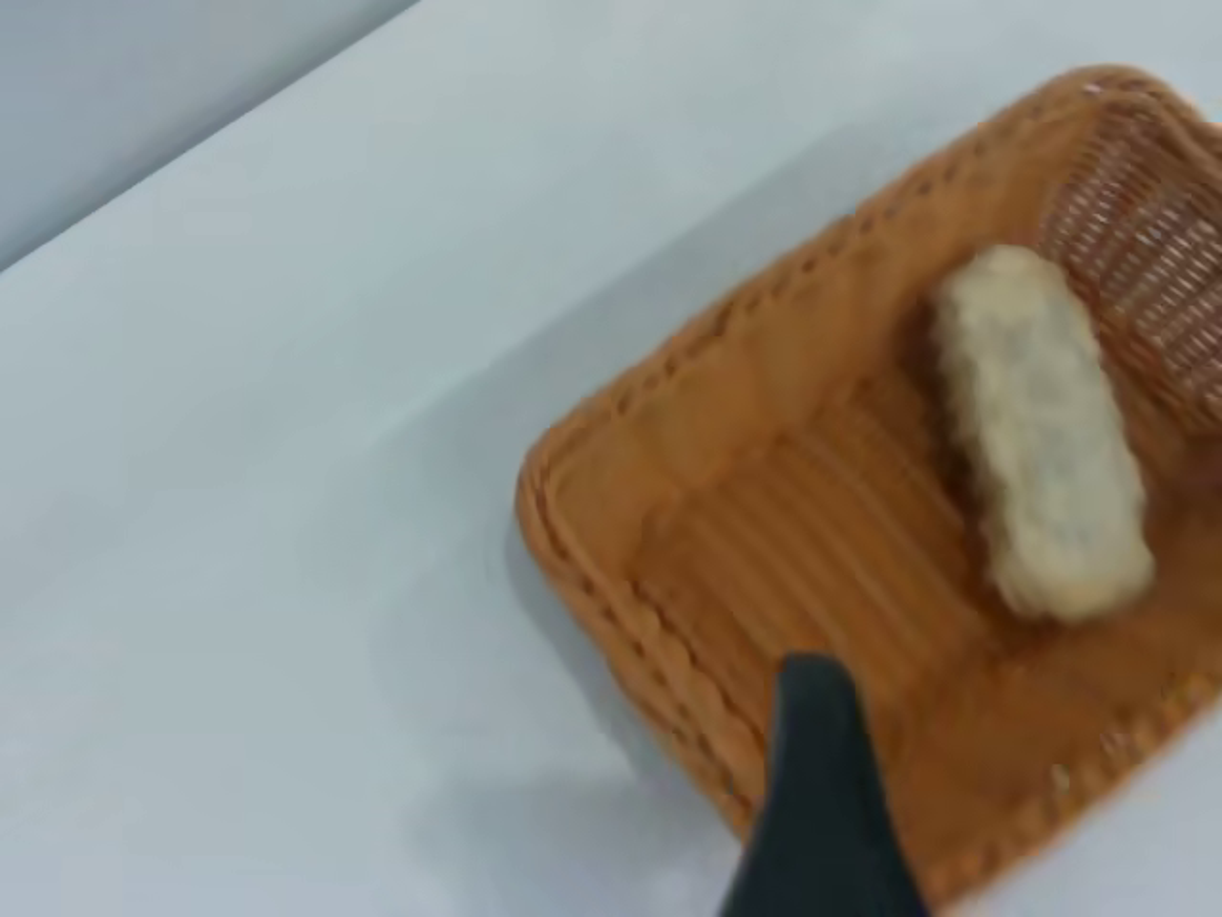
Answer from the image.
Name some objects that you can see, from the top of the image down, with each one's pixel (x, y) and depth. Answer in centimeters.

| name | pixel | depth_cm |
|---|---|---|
| beige fuzzy roll | [1039, 423] | 45.0 |
| brown wicker basket | [778, 478] | 48.2 |

